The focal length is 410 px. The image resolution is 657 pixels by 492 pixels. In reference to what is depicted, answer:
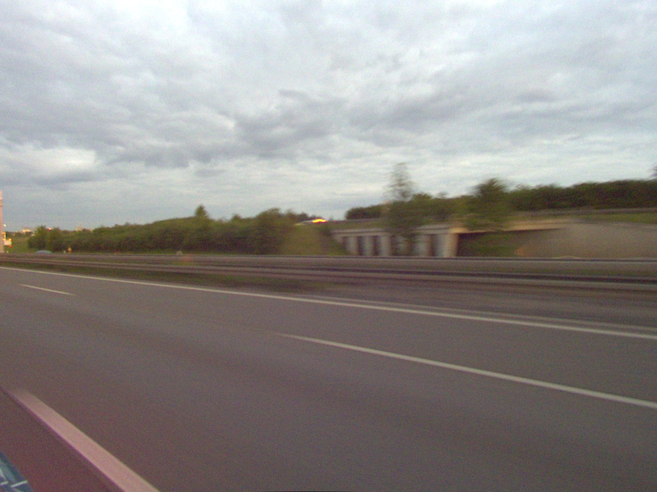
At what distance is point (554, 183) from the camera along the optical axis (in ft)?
223

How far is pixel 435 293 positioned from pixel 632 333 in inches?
247

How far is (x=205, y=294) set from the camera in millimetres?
14027

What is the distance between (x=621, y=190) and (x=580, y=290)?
66.4 metres

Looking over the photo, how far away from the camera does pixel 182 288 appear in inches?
654

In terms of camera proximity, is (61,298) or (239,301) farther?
(61,298)

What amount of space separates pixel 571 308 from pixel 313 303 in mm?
6356

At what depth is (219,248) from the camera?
7029cm

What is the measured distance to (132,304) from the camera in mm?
11431

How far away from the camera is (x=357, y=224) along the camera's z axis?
71.7 m

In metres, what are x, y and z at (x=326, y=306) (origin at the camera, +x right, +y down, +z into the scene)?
(-0.08, 1.56, 10.98)

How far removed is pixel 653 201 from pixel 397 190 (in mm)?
42667

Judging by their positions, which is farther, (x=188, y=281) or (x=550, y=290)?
(x=188, y=281)

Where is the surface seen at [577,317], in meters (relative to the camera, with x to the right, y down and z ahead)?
(5.18, 1.45, 8.78)

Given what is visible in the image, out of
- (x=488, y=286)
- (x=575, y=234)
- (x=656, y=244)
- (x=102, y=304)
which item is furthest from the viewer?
(x=575, y=234)

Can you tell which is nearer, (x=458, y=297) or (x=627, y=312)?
(x=627, y=312)

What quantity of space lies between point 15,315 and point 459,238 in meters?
60.3

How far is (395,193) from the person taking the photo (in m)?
42.4

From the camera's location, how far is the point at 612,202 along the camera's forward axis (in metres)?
62.0

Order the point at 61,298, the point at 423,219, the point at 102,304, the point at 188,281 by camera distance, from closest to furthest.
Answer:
the point at 102,304, the point at 61,298, the point at 188,281, the point at 423,219

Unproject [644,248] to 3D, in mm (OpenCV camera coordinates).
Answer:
(33848, 215, 45492)

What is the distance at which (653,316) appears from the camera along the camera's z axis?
345 inches

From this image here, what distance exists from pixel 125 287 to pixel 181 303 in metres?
7.60
